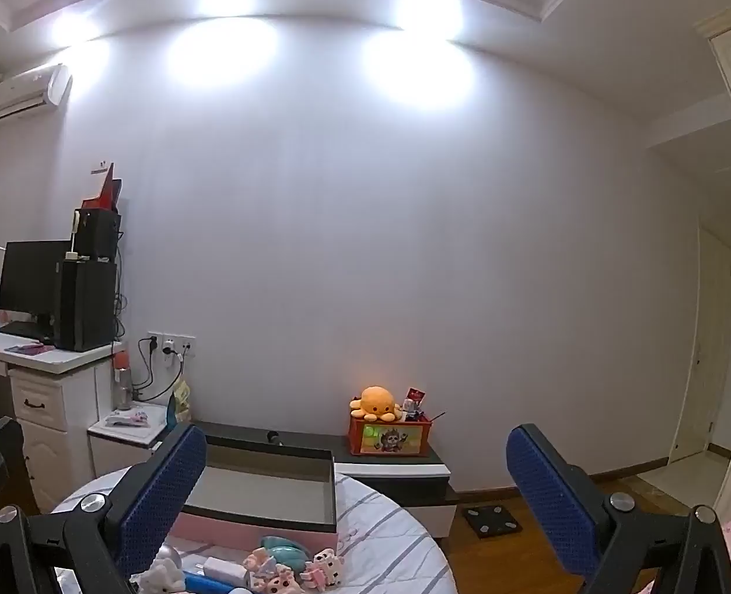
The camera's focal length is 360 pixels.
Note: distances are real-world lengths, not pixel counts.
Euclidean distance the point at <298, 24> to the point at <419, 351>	6.1 feet
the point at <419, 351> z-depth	5.4 feet
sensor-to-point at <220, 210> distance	4.9 feet
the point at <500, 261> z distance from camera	5.6 feet
